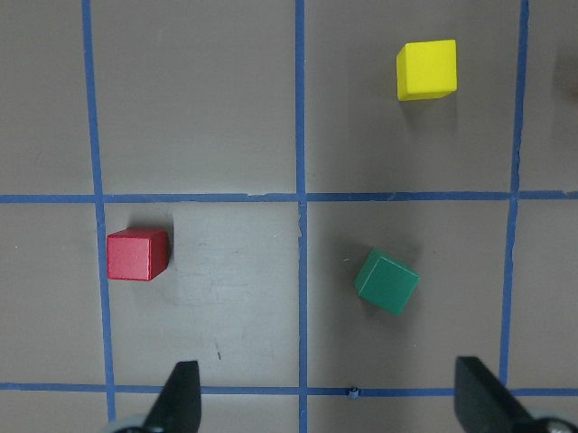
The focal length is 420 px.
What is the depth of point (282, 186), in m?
0.486
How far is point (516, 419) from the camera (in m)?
0.109
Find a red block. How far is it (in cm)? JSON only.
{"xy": [137, 252], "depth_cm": 45.0}
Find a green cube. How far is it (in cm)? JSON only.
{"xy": [386, 283], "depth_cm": 44.3}
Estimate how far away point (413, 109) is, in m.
0.470
